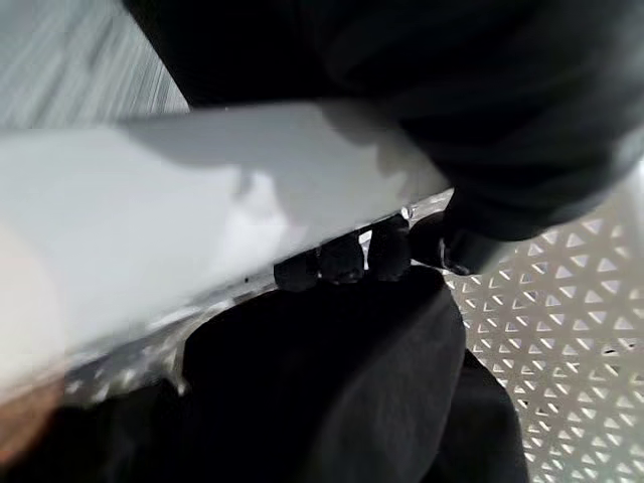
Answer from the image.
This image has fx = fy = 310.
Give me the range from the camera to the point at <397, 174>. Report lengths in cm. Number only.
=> 8.1
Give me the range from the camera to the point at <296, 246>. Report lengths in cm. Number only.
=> 7.0
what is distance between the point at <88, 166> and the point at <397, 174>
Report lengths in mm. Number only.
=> 64
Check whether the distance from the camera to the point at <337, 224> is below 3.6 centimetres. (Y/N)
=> N
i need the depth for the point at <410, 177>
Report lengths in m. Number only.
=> 0.083
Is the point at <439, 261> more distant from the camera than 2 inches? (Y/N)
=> Y
